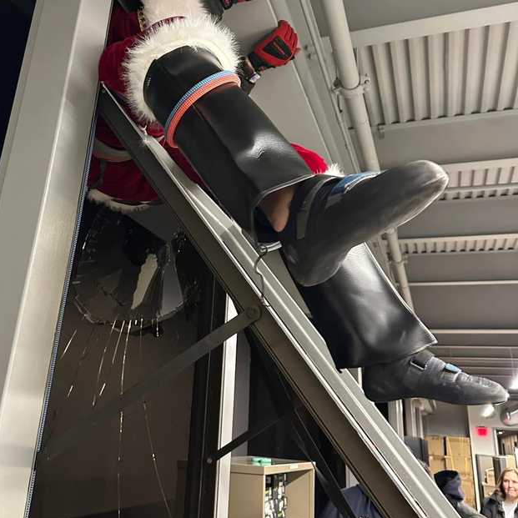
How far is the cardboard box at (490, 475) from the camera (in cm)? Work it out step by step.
Opposite edges: (489, 468), (491, 486)
Real size ≈ 29.5 cm
Size in pixels = √((491 − 489)² + (486 − 468)²) = 18 px
Focal length ≈ 470 px
Distance = focal length × real size / size in pixels = 470 × 29.5 / 18 = 770.3 cm
